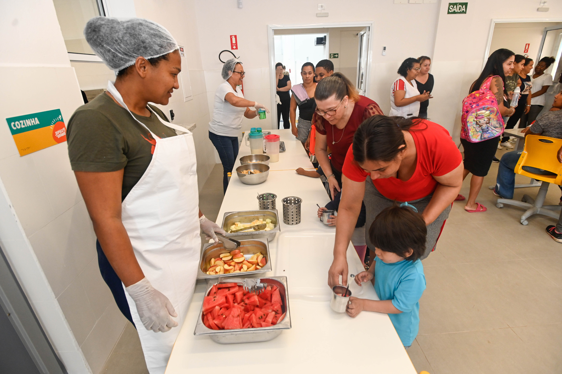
(1) Tell me the width of the pink backpack at (481, 115) in the real world.
(A) 0.10m
(B) 0.18m
(C) 0.32m
Solution: C
(2) distance camera the disposable latex glove at (152, 306)
(A) 2.32m
(B) 1.57m
(C) 1.06m
Solution: C
(3) Determine the physical width of the woman in red shirt at (395, 177).
(A) 0.24m
(B) 0.48m
Solution: B
(4) Give an estimate of the overall length of the pink backpack at (481, 115).
(A) 1.55m
(B) 0.88m
(C) 0.28m
(D) 0.50m
Solution: D
(5) Tell me the distance from the viewpoint to the kitchen worker in white apron at (140, 183).
(A) 0.25m
(B) 0.50m
(C) 0.12m
(D) 1.02m
Solution: D
